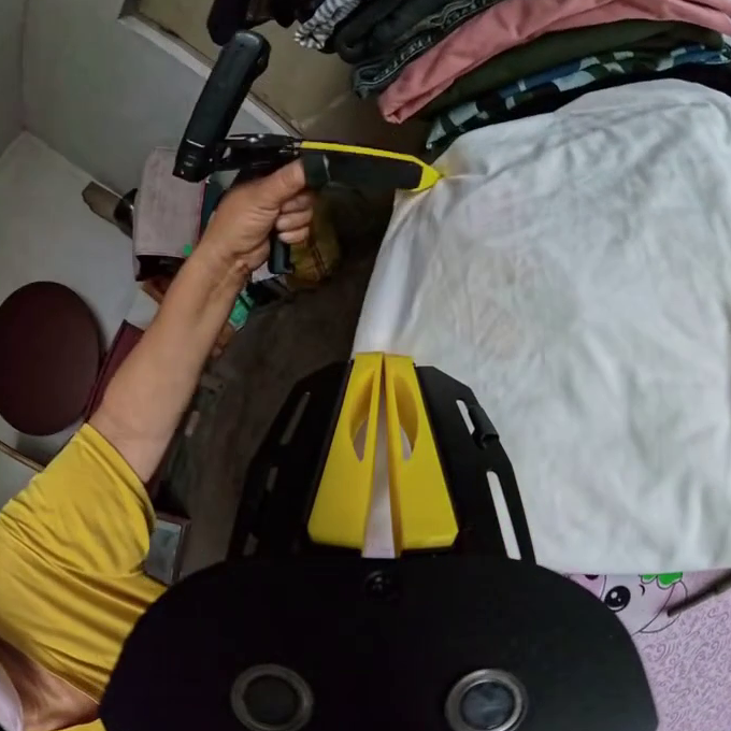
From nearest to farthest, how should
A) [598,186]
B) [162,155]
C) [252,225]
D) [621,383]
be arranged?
[621,383], [598,186], [252,225], [162,155]

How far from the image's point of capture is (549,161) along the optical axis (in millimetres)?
168

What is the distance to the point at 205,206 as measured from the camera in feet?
6.035

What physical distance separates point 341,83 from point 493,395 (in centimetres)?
184.0

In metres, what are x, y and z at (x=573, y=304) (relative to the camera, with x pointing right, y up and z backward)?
(0.110, 0.031, -0.136)

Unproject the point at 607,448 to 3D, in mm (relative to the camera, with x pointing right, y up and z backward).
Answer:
(112, -40, -111)

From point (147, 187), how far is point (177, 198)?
0.238 m

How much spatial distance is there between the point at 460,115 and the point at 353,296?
1.848 metres

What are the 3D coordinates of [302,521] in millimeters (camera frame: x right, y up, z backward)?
(-14, -35, -62)

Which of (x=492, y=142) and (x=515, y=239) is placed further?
(x=492, y=142)

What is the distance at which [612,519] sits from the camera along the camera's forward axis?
0.103 m

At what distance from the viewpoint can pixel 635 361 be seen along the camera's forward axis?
0.109m

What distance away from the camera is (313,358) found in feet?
6.868

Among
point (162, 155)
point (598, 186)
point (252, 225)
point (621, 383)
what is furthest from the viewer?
point (162, 155)

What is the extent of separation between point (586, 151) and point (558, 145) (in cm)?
2.6

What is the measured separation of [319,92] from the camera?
127.5 centimetres

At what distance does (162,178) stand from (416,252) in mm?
2345

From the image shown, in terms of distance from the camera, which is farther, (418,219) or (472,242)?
(418,219)

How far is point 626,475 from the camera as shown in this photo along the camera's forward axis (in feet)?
0.336

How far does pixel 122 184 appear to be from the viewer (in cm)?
215.3

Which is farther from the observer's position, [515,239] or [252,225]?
[252,225]

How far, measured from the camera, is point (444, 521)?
0.062 m

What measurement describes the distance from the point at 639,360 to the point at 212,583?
17.5 centimetres
